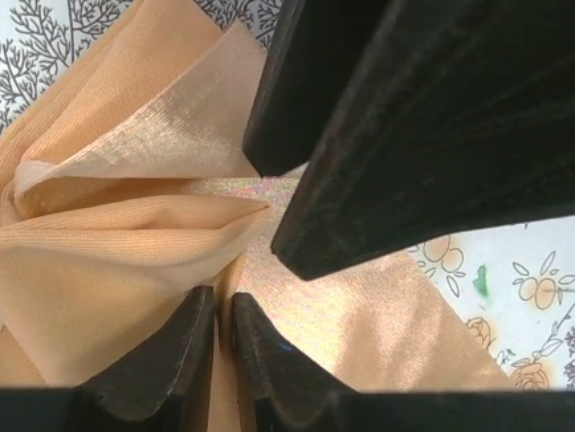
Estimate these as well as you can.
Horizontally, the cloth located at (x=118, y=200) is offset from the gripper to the left.
